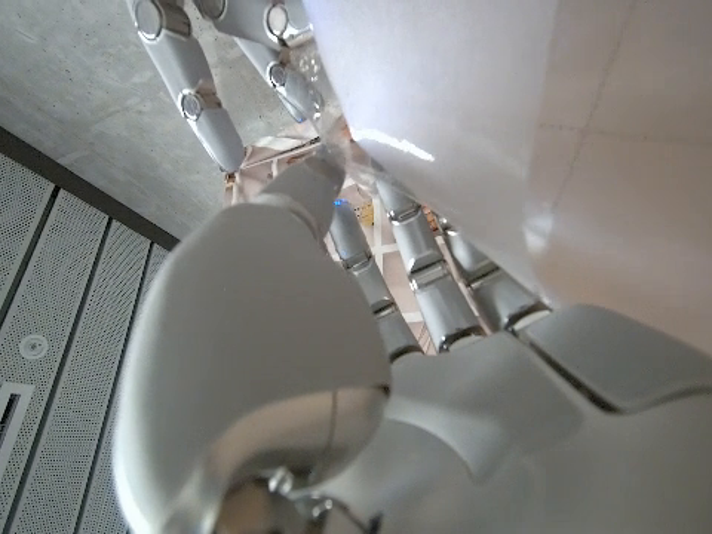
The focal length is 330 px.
Figure out whether pixel 5,484 or pixel 76,300 is nearer the camera.
pixel 5,484
Figure out whether pixel 61,21 or pixel 64,98 is nearer the camera.
pixel 61,21
Figure out whether pixel 113,512 or pixel 89,67 is nearer the camera.
pixel 89,67
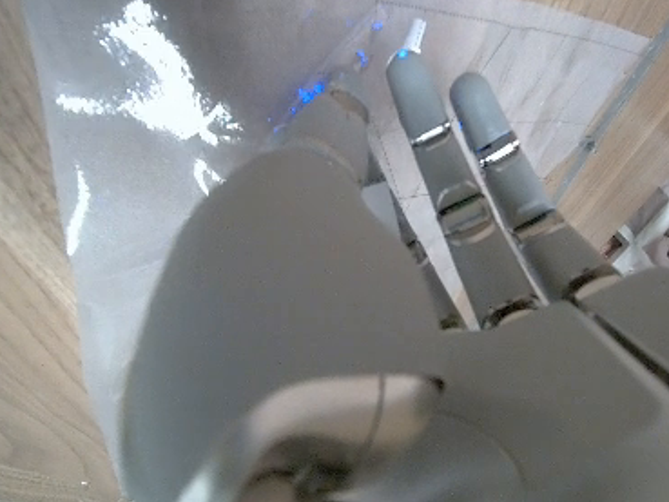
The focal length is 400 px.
Figure out whether pixel 57,388 or pixel 48,167 is nearer the camera.
pixel 48,167
Figure out whether pixel 552,29 or pixel 584,84 is nearer the camera.
pixel 552,29
Figure out whether pixel 595,66 or pixel 586,154 is nearer the camera.
pixel 595,66
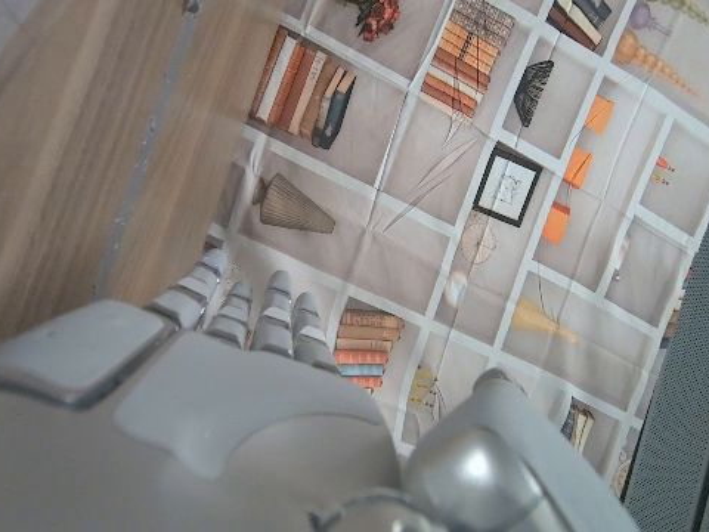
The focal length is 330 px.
Figure out whether pixel 340,120 or pixel 662,331 is nearer the camera.
pixel 340,120
Figure out whether pixel 666,46 or pixel 358,188 is nearer the camera.
pixel 358,188
Figure out whether pixel 479,111 or pixel 281,225 is nearer the camera.
pixel 281,225
